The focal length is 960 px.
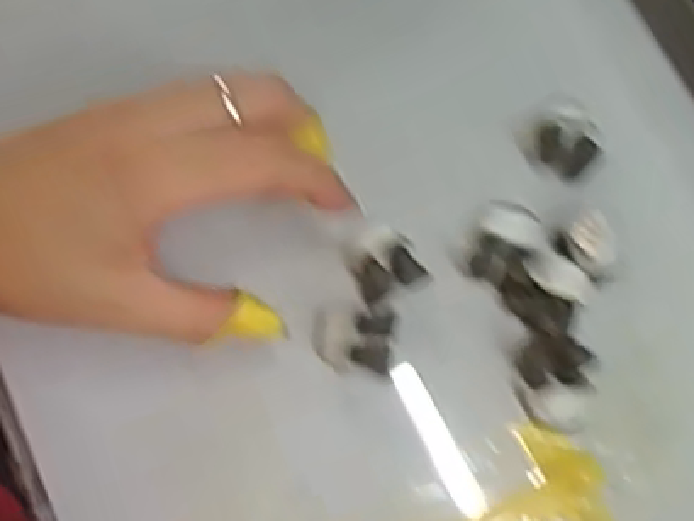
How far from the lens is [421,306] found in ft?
1.17

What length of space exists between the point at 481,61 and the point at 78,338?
0.24 metres

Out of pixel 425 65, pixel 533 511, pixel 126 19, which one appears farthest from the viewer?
pixel 425 65

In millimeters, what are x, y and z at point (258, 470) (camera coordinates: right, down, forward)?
(-32, 76, 353)

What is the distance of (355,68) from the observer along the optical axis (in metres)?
0.47

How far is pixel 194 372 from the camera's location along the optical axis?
0.35m

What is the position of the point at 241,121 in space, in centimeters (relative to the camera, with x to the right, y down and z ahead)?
(-3.3, -4.3, 29.6)

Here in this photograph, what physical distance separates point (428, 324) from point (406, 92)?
0.530 ft

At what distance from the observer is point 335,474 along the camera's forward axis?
0.35m

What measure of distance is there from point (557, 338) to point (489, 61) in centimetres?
18.1

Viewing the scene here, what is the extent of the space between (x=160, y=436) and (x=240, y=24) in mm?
193

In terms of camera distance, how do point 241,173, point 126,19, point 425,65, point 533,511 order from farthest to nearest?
point 425,65
point 126,19
point 533,511
point 241,173

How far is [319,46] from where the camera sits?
45.3cm

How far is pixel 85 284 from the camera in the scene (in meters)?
0.29

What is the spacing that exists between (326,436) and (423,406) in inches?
1.45

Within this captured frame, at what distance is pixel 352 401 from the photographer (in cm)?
35.1

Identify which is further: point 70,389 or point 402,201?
point 402,201

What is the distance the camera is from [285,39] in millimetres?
445

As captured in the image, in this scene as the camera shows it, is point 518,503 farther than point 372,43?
No

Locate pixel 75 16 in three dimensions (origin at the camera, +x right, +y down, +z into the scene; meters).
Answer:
(-0.118, -0.106, 0.413)

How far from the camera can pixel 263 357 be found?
35.5 cm

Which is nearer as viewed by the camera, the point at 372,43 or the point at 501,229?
the point at 501,229

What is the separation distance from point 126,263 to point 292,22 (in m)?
0.20
